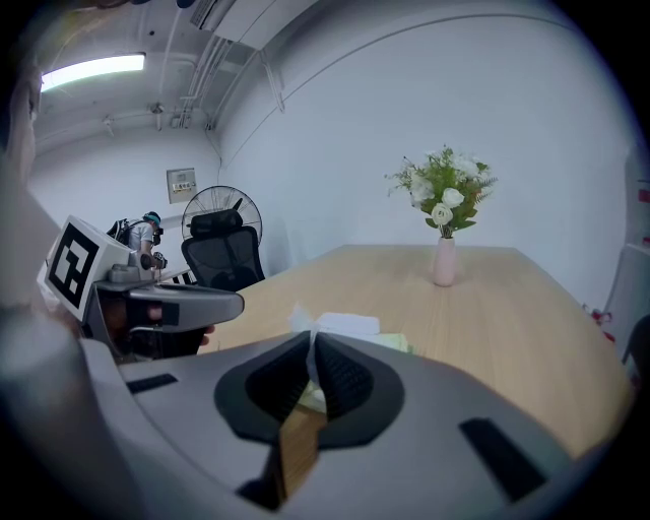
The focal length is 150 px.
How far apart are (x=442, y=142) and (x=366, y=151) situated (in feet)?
1.374

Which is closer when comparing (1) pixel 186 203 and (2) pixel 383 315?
(2) pixel 383 315

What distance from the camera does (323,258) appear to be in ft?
2.567

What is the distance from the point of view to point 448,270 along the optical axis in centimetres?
30.7

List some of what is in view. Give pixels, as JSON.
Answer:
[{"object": "wipe", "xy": [300, 317]}]

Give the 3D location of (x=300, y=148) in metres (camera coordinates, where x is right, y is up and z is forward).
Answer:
(-0.152, 0.883, 1.066)

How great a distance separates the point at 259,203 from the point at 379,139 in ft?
4.579

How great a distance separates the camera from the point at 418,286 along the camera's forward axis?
1.171 ft

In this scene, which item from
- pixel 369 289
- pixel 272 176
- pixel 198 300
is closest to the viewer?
pixel 198 300

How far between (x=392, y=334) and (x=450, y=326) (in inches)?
5.64

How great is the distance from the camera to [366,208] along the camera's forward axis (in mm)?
899

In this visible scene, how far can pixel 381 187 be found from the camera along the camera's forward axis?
0.795m

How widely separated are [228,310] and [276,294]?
35.1cm

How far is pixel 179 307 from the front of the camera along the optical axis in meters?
0.094

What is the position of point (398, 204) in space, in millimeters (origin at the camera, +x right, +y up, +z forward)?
(439, 301, 764)

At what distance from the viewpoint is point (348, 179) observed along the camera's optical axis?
35.70 inches

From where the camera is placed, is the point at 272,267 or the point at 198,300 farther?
the point at 272,267

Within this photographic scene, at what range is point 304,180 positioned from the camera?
1.141 m
